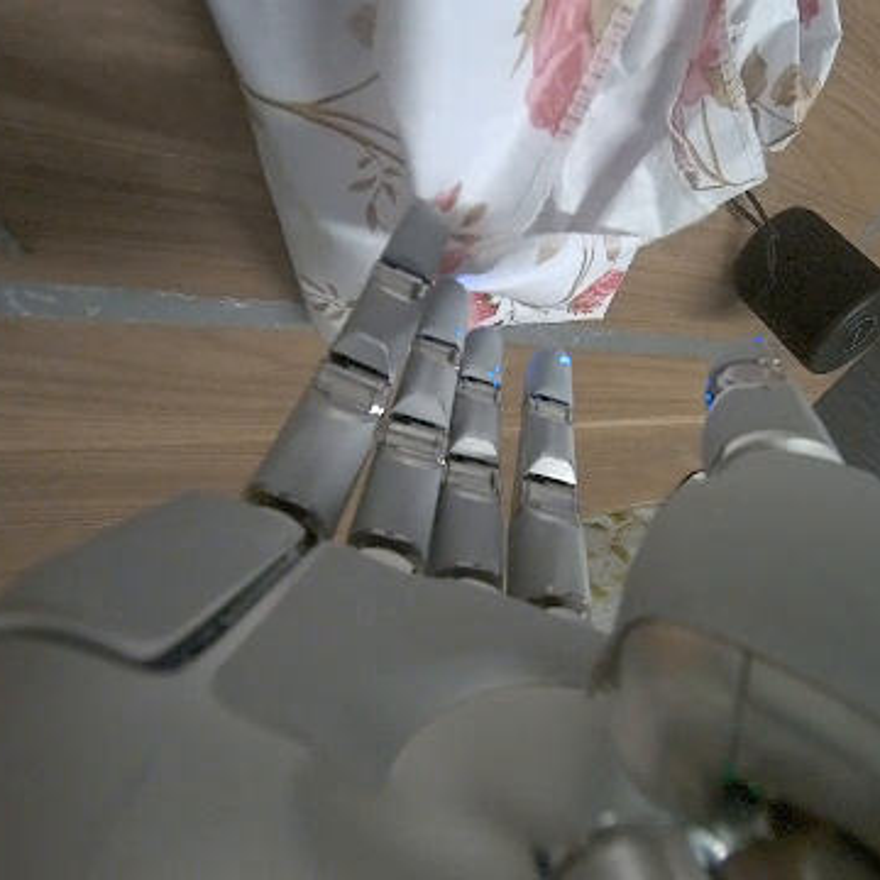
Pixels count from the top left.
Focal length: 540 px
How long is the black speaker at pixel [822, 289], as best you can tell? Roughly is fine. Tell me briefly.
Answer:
5 inches end to end.
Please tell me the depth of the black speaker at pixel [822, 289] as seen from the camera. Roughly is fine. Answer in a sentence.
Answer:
That's 16 inches.
